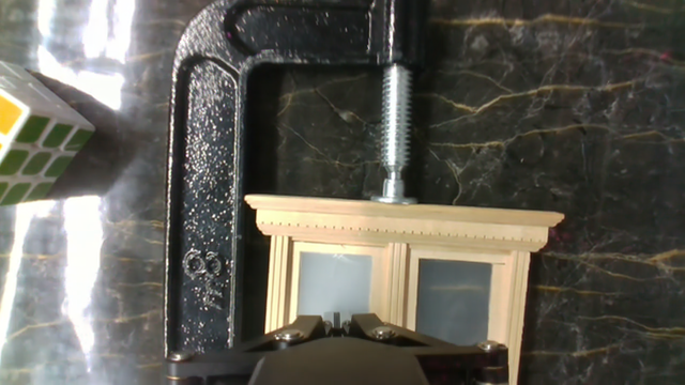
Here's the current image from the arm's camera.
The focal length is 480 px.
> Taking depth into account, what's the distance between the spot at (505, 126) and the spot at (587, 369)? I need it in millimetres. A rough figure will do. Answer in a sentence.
Between the spot at (505, 126) and the spot at (587, 369), the distance is 143 millimetres.
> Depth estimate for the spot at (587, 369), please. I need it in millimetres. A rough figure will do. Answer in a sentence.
The photo places the spot at (587, 369) at a depth of 272 millimetres.
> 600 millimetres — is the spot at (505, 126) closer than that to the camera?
Yes
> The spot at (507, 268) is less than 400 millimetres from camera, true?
Yes
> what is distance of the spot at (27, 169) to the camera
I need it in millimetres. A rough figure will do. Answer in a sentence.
Relative to the camera, the spot at (27, 169) sits at a depth of 242 millimetres.
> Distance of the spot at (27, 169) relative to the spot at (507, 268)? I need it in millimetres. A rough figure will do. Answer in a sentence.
The 3D distance between the spot at (507, 268) and the spot at (27, 169) comes to 252 millimetres.
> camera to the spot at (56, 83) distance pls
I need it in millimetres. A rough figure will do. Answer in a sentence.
The spot at (56, 83) has a depth from the camera of 274 millimetres.
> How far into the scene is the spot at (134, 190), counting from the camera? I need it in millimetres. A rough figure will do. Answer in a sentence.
The spot at (134, 190) is at a depth of 275 millimetres.
